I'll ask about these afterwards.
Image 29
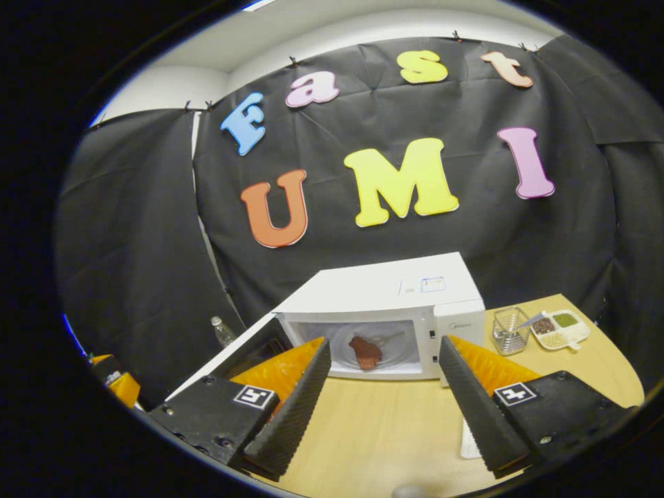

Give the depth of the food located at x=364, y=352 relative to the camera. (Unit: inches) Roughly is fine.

19 inches from the camera.

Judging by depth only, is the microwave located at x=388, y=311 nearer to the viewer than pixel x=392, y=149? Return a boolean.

True

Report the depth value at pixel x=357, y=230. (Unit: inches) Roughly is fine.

The camera is 30 inches from pixel x=357, y=230.

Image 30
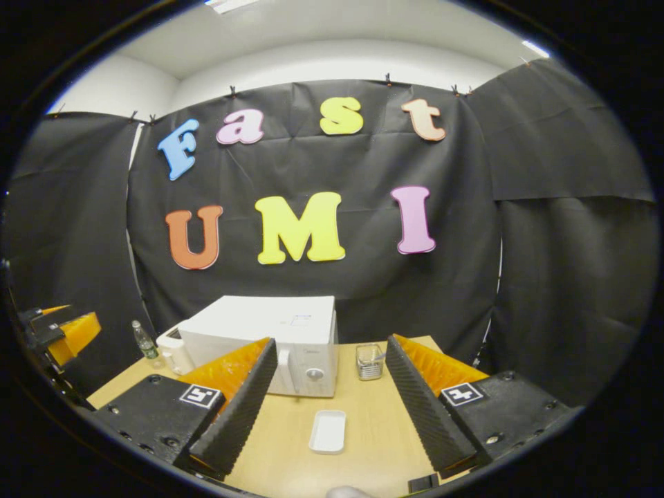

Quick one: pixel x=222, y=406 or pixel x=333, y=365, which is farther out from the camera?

Pixel x=333, y=365 is deeper.

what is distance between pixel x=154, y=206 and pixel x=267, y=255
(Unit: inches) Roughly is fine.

Looks like 27 inches.

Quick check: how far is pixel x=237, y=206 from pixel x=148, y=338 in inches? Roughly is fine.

Estimated: 28 inches.

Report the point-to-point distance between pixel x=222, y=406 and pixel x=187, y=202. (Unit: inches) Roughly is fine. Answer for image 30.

It's about 41 inches.

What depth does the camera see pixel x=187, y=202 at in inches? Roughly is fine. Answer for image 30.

33 inches or so.

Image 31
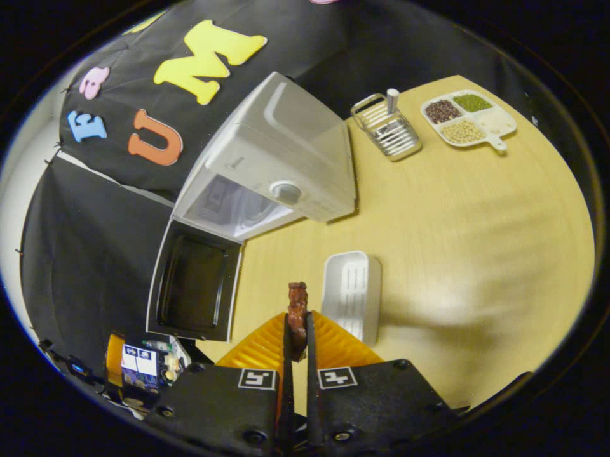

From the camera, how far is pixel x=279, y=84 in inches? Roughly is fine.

Roughly 11 inches from the viewpoint.

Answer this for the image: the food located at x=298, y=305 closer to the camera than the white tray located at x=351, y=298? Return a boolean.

True

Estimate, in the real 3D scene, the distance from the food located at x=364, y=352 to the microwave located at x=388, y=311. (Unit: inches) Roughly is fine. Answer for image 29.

It's about 8 inches.

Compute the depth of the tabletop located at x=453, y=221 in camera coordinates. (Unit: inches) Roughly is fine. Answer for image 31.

Its depth is about 9 inches.

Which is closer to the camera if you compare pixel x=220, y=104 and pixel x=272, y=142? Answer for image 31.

Pretty sure it's pixel x=272, y=142.

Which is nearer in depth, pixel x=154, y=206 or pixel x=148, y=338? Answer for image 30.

Going with pixel x=148, y=338.

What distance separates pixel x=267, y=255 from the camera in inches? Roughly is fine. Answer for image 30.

I'd say 35 inches.

